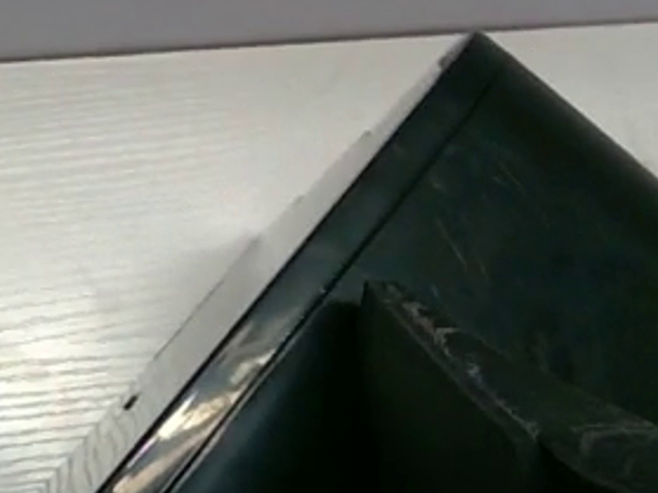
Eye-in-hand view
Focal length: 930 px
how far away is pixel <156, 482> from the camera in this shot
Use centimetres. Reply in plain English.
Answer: The distance between the lens and pixel <156, 482> is 12.6 centimetres.
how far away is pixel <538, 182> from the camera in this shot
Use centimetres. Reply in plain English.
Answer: The distance between the lens and pixel <538, 182> is 17.1 centimetres.
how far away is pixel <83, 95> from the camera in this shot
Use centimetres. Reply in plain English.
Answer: The distance between the lens and pixel <83, 95> is 34.0 centimetres.
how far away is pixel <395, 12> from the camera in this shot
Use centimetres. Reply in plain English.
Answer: The distance between the lens and pixel <395, 12> is 37.7 centimetres.
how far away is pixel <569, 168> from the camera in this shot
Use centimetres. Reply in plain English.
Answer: The distance between the lens and pixel <569, 168> is 17.5 centimetres.
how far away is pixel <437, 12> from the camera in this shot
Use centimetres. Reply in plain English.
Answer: The distance between the lens and pixel <437, 12> is 38.5 centimetres.
